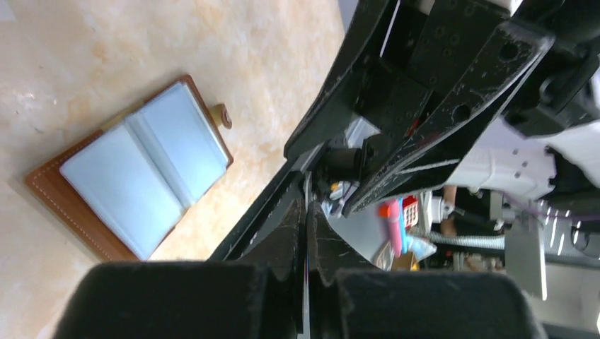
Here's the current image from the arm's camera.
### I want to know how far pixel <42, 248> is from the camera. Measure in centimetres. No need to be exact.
19 centimeters

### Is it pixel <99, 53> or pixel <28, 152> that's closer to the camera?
pixel <28, 152>

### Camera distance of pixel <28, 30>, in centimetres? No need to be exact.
19 centimeters

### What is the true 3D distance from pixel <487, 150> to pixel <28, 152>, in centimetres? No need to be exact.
51 centimeters

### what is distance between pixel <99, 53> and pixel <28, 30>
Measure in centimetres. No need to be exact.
4 centimeters

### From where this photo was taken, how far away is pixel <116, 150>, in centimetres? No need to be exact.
22 centimeters

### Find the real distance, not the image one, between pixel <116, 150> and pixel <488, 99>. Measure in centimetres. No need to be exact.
24 centimeters

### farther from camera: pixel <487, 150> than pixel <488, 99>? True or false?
true

